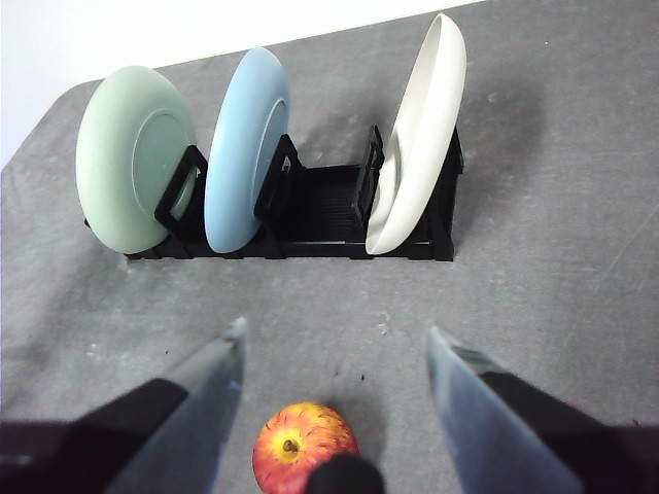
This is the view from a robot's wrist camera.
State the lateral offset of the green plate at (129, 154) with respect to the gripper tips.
Maybe 19.2 centimeters left.

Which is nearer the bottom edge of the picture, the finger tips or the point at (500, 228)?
The finger tips are nearer the bottom of the picture than the point at (500, 228).

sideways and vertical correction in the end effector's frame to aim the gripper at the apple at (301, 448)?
You'd move 2.4 centimeters left and 16.7 centimeters down.

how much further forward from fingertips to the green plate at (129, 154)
About 31.8 centimeters along the axis.

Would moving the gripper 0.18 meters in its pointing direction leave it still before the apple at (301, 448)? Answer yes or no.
no

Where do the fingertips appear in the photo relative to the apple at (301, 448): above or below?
The fingertips appear above the apple at (301, 448) in the photo.

